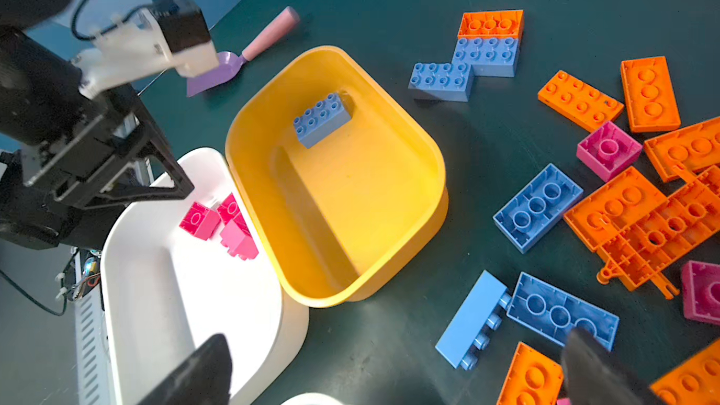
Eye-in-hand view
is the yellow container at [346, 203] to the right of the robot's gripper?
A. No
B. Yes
A. No

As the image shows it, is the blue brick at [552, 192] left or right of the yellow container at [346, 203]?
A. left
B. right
B. right

